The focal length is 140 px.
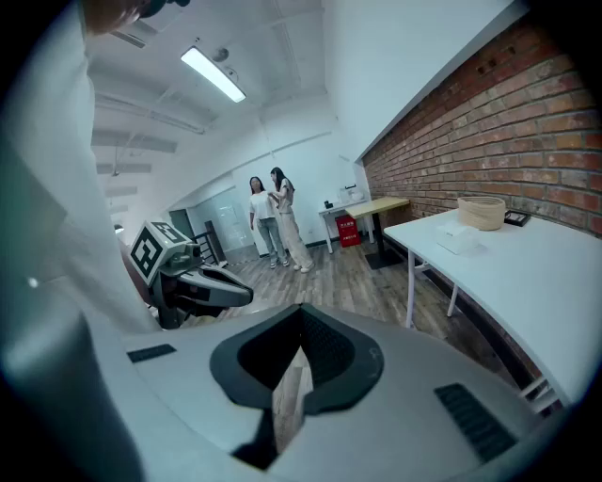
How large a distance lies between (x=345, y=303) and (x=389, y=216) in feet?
4.582

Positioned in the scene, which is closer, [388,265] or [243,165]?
[388,265]

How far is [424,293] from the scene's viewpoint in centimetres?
98.9

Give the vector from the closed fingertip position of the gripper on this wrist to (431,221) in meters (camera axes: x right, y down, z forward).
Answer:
(0.591, -0.129, 0.405)

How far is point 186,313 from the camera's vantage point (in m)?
0.164

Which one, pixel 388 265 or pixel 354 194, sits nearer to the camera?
pixel 388 265

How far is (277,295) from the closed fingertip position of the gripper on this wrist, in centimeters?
182.3

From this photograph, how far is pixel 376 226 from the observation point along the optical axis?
1.643m

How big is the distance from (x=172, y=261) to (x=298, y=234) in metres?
1.999

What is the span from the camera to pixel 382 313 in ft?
3.322

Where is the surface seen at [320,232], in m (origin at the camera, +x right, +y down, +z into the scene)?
(0.396, -0.118, 3.039)

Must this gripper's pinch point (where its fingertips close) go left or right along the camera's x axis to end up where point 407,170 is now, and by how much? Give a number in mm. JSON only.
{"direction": "right", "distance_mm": 1020}

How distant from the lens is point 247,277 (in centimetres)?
259.2

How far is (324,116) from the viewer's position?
228.5 cm

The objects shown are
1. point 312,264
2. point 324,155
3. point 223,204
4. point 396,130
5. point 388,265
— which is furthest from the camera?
point 223,204

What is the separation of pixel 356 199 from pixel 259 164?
2117 millimetres

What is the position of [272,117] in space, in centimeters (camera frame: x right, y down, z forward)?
(-61.3, -251.9, 240.5)

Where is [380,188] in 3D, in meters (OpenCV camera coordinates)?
(1.181, -0.747, 1.922)

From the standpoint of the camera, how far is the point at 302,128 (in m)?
2.420

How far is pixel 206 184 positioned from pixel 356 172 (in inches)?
141.35

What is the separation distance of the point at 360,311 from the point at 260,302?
1213mm

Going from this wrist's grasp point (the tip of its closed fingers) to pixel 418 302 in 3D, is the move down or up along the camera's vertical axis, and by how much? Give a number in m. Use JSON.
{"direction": "down", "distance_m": 0.485}

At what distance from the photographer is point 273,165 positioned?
2739 mm

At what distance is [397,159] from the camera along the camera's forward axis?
1.211 m

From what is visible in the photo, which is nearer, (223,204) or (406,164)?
(406,164)

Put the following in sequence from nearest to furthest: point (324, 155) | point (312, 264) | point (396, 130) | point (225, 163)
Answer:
point (396, 130)
point (312, 264)
point (324, 155)
point (225, 163)

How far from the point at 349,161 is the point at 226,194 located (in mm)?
3050
